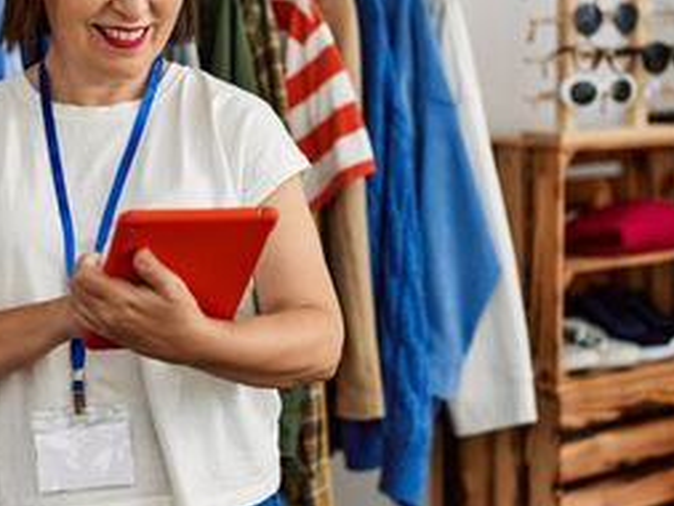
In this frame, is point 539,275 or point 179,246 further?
point 539,275

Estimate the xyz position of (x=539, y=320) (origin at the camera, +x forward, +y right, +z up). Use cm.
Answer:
(253, 33, -11)

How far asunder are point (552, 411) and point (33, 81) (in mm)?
1286

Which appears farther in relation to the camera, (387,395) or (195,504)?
(387,395)

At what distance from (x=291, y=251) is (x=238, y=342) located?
14 centimetres

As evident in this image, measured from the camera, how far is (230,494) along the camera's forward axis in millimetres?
1413

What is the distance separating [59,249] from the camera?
1.41 meters

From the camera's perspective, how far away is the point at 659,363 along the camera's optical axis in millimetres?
2687

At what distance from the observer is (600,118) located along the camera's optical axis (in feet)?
10.00

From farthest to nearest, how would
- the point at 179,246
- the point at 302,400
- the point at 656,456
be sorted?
the point at 656,456 → the point at 302,400 → the point at 179,246

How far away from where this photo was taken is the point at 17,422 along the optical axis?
55.7 inches

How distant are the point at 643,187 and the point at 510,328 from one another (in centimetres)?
69

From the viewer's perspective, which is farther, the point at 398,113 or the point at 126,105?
the point at 398,113

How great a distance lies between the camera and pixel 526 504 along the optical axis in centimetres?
256

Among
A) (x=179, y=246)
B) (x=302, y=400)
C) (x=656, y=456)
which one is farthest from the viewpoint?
(x=656, y=456)

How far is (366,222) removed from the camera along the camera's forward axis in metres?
2.26

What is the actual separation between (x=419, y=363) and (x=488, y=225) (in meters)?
0.24

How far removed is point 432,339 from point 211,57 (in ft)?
1.84

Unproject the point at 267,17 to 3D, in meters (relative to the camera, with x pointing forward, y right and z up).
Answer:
(2.20, -0.10, 0.34)

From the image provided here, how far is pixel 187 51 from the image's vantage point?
2.16 m

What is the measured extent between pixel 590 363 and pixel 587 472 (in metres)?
0.18

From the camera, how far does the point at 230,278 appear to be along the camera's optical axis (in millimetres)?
1335

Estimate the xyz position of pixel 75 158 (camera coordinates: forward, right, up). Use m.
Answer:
(1.44, -0.25, 0.09)
